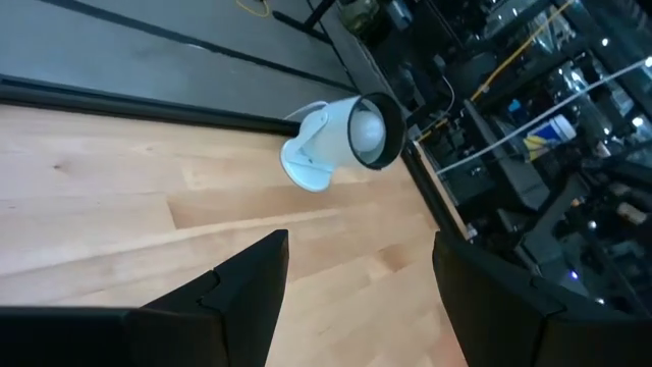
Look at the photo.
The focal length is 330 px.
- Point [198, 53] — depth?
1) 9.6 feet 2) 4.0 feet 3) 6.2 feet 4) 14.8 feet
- 3
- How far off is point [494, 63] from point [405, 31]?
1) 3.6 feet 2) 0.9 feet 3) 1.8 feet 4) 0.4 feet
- 1
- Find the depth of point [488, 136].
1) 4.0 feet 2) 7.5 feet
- 1
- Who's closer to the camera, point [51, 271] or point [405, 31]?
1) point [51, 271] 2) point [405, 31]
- 1
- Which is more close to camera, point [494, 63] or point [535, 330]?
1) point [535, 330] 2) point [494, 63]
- 1
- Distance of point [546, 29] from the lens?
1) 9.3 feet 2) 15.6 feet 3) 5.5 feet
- 1
